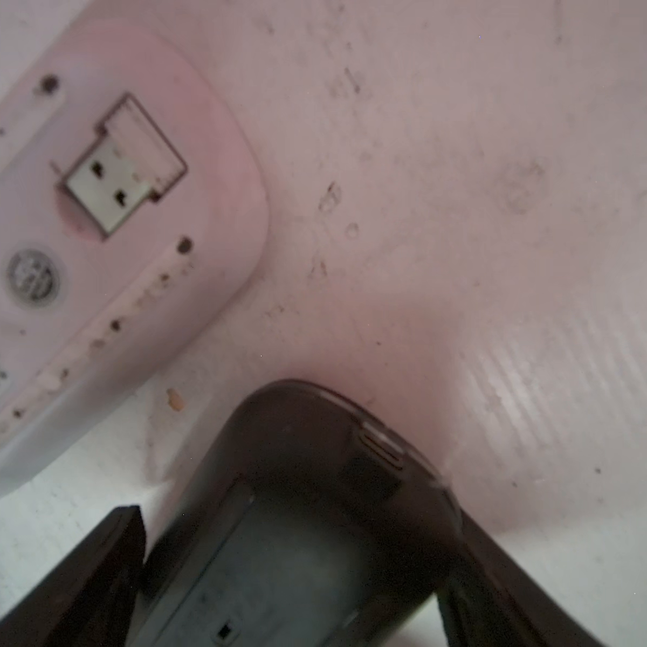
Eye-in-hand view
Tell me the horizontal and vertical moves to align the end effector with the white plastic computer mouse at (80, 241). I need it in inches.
left 1.7 / up 2.7
